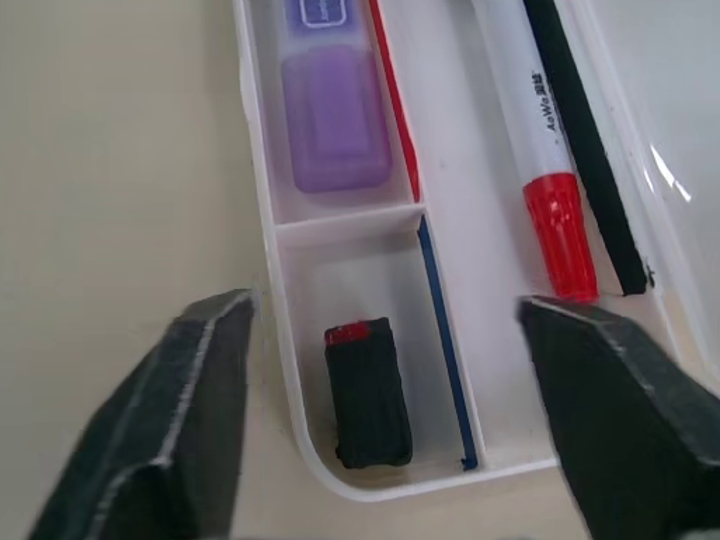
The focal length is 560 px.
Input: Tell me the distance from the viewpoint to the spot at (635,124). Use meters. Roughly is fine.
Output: 0.15m
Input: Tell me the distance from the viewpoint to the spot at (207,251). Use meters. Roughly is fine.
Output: 0.14m
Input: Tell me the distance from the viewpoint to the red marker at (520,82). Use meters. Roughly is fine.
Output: 0.15m
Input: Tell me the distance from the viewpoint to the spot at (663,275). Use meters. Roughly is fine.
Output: 0.15m
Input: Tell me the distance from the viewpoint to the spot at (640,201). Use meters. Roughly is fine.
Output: 0.15m
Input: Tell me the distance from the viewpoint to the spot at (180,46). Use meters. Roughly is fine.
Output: 0.16m
